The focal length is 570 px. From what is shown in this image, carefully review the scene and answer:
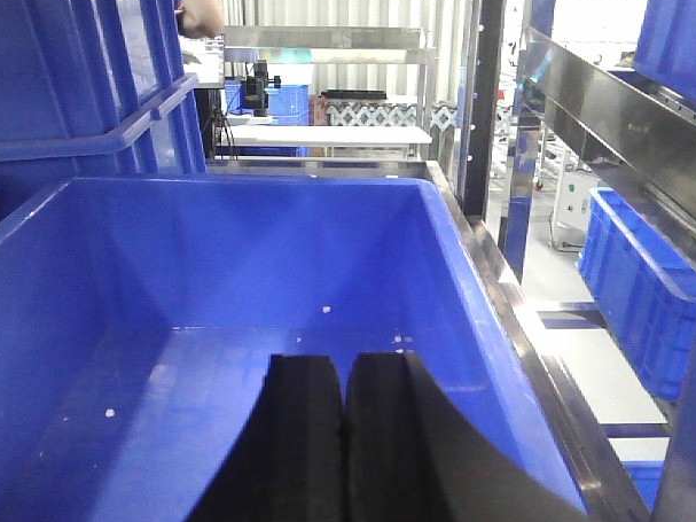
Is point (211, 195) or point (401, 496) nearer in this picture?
point (401, 496)

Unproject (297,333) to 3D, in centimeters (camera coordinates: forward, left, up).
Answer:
(58.5, 5.2, -7.4)

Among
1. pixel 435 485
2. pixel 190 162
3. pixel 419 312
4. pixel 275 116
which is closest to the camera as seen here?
pixel 435 485

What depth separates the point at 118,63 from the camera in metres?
0.565

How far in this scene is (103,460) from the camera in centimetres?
44.3

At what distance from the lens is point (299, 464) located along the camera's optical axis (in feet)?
0.261

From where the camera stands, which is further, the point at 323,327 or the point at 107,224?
the point at 323,327

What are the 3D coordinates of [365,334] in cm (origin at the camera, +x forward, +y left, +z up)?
(58.6, -1.8, -7.5)

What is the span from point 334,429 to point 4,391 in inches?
16.10

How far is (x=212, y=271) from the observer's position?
561mm

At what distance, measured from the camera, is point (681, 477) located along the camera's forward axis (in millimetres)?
330

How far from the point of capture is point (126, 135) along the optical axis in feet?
1.779

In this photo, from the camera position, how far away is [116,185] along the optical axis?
1.707 ft

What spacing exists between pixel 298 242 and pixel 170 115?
0.285 m

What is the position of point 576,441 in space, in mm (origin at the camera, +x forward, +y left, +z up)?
(491, -192, -151)

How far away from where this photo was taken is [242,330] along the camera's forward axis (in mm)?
584

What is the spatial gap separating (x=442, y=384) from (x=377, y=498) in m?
0.354

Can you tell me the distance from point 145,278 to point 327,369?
0.500 m

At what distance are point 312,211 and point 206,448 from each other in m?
0.224

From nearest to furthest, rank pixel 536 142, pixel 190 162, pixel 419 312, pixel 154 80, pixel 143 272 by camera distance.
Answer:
pixel 419 312 → pixel 143 272 → pixel 154 80 → pixel 190 162 → pixel 536 142

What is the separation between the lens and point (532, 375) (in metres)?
0.563

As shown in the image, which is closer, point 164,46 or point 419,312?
point 419,312

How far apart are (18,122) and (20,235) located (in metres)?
0.151
